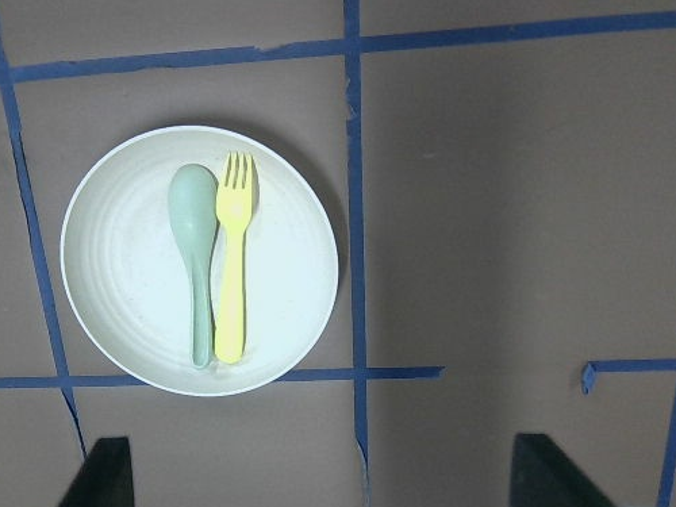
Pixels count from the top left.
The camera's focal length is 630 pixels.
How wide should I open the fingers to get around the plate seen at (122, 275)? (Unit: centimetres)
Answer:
19.9 centimetres
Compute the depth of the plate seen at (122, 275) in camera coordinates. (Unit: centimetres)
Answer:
About 48.1 centimetres.
